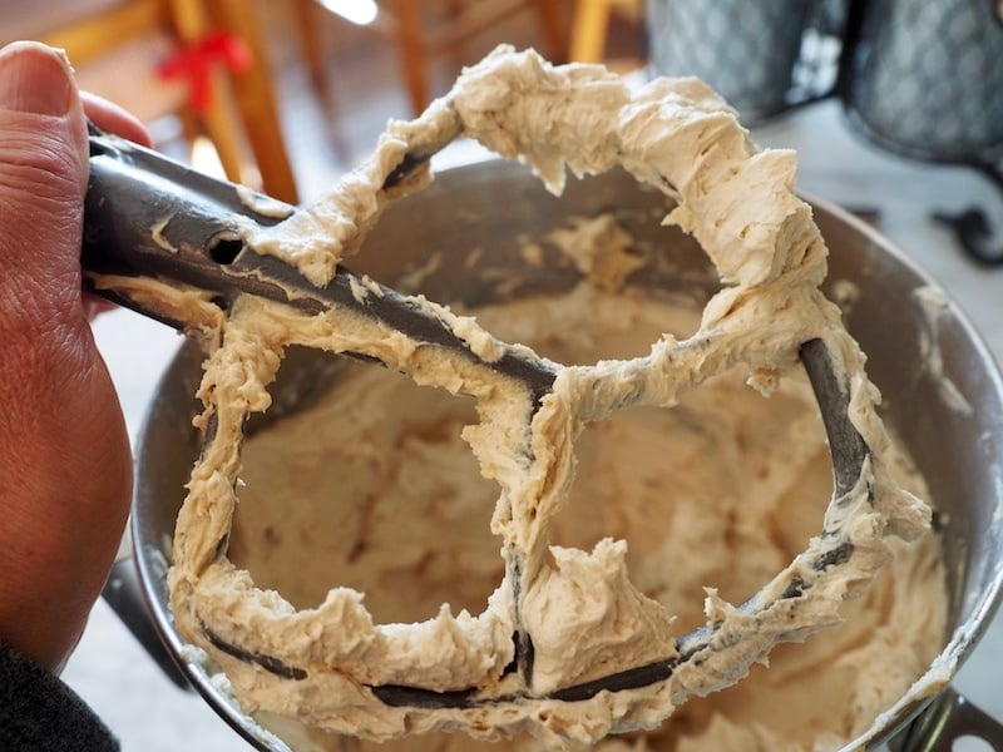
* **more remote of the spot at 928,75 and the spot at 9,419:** The spot at 928,75
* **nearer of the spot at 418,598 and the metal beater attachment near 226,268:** The metal beater attachment near 226,268
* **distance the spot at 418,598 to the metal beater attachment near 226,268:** 4.5 inches
